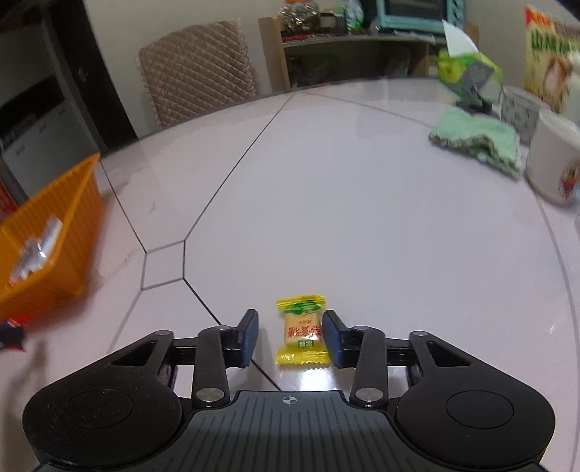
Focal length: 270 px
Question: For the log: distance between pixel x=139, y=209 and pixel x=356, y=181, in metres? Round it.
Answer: 0.26 m

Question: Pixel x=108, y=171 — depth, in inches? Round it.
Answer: 16 in

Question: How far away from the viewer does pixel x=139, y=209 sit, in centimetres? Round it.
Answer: 30 cm

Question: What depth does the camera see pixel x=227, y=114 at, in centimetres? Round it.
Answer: 44 cm

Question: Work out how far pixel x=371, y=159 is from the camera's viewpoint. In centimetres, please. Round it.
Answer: 29 cm

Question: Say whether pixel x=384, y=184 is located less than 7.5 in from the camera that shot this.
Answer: nope

